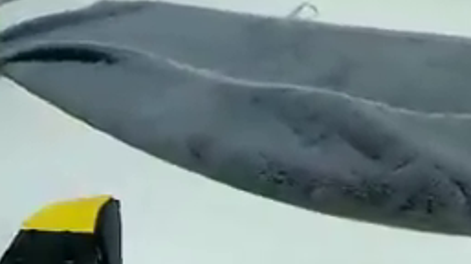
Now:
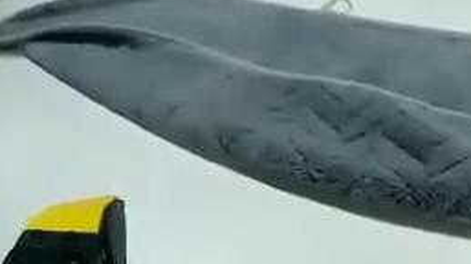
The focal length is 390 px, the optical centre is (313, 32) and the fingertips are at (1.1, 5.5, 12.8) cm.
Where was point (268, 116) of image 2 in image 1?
[236, 125]
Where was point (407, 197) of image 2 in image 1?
[363, 194]
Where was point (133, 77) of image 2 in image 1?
[112, 93]
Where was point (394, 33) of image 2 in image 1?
[359, 37]
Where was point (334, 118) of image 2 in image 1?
[296, 123]
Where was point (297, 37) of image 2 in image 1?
[266, 46]
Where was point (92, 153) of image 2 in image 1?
[73, 169]
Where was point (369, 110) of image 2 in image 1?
[328, 115]
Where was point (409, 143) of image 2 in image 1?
[366, 144]
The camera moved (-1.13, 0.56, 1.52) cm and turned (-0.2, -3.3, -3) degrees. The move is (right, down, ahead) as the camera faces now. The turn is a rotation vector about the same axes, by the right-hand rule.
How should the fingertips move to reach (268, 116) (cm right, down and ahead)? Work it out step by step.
In image 1: (236, 125)
Lens distortion: too large to triangulate
Depth by eye ≈ 22.2 cm
Right of the camera = (x - centre x) * depth / focal length = (268 - 313) * 22.2 / 390 = -2.6 cm
Down from the camera = (y - centre y) * depth / focal length = (116 - 32) * 22.2 / 390 = 4.8 cm
From the fingertips = (right, down, depth) - fingertips = (-2.6, 4.8, 22.2) - (1.1, 5.5, 12.8) = (-3.7, -0.7, 9.4) cm
Is that point where the fingertips would close? no
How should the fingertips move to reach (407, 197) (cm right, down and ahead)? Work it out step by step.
In image 1: (363, 194)
Lens distortion: too large to triangulate
Depth by eye ≈ 16.0 cm
Right of the camera ≈ 4.2 cm
Down from the camera ≈ 7.4 cm
From the fingertips = (right, down, depth) - fingertips = (4.2, 7.4, 16.0) - (1.1, 5.5, 12.8) = (3.1, 1.9, 3.2) cm
Is that point where the fingertips would close? no
